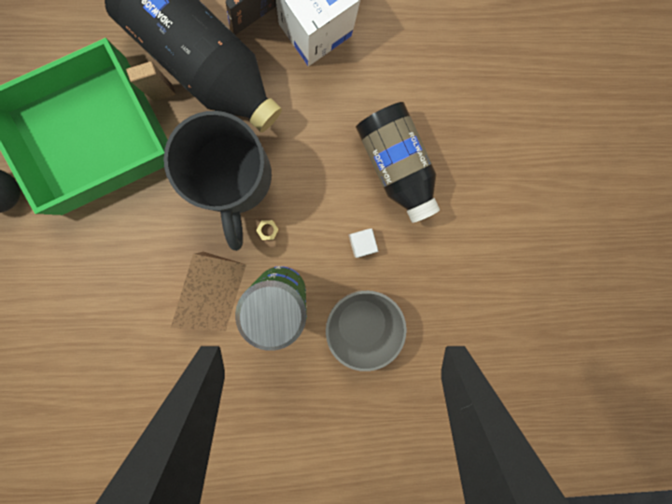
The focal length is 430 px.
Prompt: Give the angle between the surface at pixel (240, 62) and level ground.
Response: 41 degrees.

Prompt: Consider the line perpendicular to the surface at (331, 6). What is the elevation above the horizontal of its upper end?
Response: 90 degrees.

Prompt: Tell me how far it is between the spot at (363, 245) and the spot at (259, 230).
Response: 10.6 cm.

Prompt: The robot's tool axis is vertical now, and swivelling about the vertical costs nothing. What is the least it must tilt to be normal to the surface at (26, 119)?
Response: 0 degrees.

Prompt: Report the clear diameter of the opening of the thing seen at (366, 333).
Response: 7.5 cm.

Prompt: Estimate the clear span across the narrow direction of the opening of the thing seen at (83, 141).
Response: 10.5 cm.

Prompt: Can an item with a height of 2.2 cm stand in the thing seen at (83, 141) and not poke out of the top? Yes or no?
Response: Yes.

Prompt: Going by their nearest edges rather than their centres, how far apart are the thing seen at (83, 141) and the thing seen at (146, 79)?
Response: 0.5 cm.

